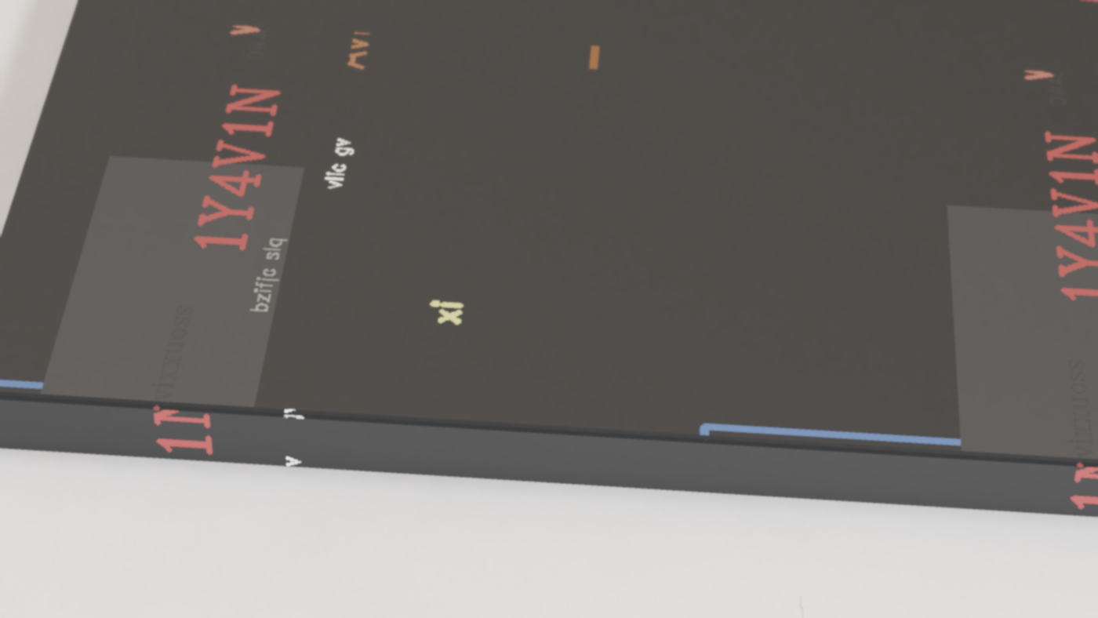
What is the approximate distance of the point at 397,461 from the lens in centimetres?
47.5

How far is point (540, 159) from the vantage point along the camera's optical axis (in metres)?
0.52

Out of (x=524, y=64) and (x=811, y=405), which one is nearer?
(x=811, y=405)

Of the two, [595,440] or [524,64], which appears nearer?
[595,440]

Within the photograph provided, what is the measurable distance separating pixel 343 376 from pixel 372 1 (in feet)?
0.35

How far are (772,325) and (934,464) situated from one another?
0.04m

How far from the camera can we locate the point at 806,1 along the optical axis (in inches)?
21.96

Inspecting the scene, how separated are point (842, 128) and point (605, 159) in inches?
1.81

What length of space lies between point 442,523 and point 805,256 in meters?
0.08

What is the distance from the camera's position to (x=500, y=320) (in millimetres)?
487

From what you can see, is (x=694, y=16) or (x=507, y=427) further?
(x=694, y=16)

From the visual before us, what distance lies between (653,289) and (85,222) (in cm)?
10.2

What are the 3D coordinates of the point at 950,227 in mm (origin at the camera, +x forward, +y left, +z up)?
(507, -72, 15)

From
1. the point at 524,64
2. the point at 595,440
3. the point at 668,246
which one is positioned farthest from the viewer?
the point at 524,64

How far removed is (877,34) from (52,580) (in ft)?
0.65

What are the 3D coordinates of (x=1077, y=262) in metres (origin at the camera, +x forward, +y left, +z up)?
(0.501, -0.094, 0.008)

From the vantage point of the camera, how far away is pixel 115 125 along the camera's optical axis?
0.52 meters

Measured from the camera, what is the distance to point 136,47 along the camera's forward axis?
1.780 ft

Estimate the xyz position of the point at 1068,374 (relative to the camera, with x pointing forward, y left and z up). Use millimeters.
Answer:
(479, -88, -11)

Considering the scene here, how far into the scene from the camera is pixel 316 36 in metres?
0.55

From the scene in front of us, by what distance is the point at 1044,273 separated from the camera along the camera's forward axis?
0.50 metres

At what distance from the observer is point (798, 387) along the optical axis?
47.6cm

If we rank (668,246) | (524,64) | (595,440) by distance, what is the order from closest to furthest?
(595,440) → (668,246) → (524,64)
